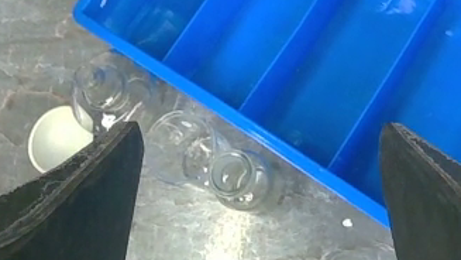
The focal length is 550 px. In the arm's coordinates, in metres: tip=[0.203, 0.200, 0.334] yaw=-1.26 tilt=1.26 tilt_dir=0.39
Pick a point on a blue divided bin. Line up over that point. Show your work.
Blue divided bin: pixel (317, 23)
Spot straight below the gripper: (364, 232)
Gap right in the image ~ -0.024 m
Gap up in the image ~ 0.171 m
Image right, in the arm's axes = (cos(yaw), sin(yaw)) = (cos(-1.26), sin(-1.26)) = (0.306, -0.952)
Image up, in the arm's axes = (-sin(yaw), cos(yaw)) = (0.952, 0.306)
Move = gap right * image right + gap up * image up = -0.024 * (0.306, -0.952) + 0.171 * (0.952, 0.306) = (0.155, 0.075) m
Goal = tip + move = (0.203, 0.200) + (0.155, 0.075) = (0.358, 0.275) m
Length of the move = sqrt(0.155**2 + 0.075**2) = 0.172 m
Already lined up (within 0.02 m)? 0.172 >= 0.02, so no
